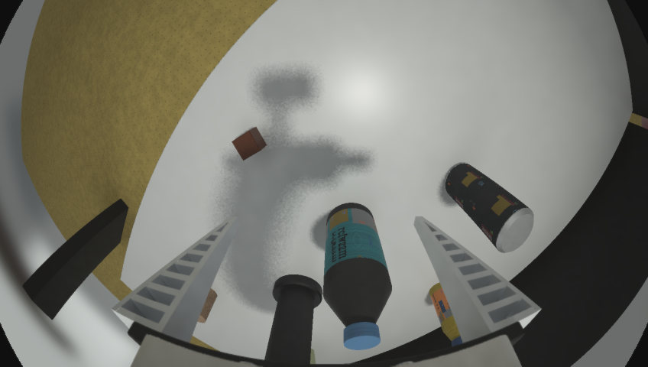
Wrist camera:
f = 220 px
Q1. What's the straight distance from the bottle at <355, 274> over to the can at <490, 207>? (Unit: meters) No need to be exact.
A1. My estimate is 0.15 m.

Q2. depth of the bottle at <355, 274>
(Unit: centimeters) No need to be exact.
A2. Looks like 18 cm.

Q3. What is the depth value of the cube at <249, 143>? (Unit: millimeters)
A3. 236 mm.

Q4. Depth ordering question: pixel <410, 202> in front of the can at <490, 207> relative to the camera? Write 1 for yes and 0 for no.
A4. 0

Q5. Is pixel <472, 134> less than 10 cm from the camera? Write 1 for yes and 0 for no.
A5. 0

